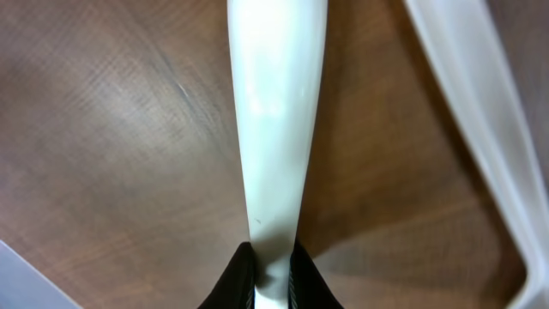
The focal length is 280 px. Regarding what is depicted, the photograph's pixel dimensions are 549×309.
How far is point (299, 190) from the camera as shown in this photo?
8.3cm

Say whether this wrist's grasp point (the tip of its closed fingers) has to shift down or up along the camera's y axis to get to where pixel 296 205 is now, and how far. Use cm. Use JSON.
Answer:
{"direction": "up", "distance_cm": 1.9}

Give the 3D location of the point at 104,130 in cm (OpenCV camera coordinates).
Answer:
(-5.6, -0.8, 9.3)

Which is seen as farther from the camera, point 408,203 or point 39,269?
point 39,269

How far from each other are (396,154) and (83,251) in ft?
0.456

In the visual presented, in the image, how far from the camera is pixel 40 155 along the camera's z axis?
0.346ft

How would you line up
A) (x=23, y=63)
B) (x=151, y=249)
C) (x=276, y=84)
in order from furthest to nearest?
(x=151, y=249) > (x=23, y=63) > (x=276, y=84)

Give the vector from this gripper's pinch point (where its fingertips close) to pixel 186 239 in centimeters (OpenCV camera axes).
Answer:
(-3.3, -0.2, 1.2)

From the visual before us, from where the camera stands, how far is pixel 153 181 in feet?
0.320

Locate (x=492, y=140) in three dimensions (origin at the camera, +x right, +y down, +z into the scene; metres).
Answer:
(0.052, -0.003, 0.065)

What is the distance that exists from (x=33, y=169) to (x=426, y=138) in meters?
0.141

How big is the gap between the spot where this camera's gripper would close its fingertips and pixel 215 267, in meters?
0.029

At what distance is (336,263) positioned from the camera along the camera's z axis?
9.5 centimetres

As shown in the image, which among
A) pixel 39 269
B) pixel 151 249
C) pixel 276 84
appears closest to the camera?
pixel 276 84

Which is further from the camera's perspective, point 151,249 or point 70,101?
point 151,249

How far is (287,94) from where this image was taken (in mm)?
69

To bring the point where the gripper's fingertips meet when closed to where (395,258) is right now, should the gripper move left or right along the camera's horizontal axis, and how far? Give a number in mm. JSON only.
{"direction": "right", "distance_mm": 40}

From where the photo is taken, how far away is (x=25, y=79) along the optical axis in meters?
0.091

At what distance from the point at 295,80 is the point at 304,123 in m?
0.011

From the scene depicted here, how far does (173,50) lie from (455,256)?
10.1cm

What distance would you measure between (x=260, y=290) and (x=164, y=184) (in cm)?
4.9

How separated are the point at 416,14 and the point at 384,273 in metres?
0.078

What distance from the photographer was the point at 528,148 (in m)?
0.065

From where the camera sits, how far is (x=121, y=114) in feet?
0.288

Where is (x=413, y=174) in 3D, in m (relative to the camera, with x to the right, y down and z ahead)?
(0.038, 0.006, 0.074)

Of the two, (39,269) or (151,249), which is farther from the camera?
(39,269)

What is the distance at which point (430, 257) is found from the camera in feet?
0.279
